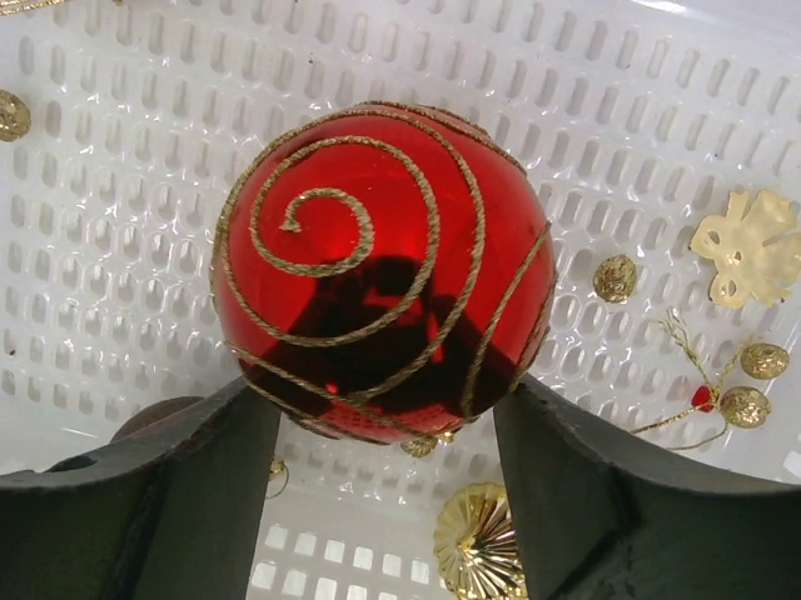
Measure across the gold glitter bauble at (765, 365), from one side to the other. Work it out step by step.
True span ≈ 1.2 cm
Opposite edges: (765, 343), (765, 379)
Span in pixels = 379 - 343 = 36 px
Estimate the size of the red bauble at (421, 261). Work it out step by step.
True span ≈ 6.7 cm
Opposite edges: (223, 327), (545, 220)
Span in pixels = √((545 - 223)² + (327 - 220)²) = 339 px
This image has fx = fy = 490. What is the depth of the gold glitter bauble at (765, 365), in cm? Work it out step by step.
Distance from the camera = focal length × true span / span in pixels = 490 × 1.2 / 36 = 16.3 cm
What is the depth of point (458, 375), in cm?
9.1
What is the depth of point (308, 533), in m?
0.175
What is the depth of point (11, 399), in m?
0.176
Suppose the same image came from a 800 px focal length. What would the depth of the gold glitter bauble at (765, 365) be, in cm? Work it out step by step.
Distance from the camera = focal length × true span / span in pixels = 800 × 1.2 / 36 = 26.7 cm
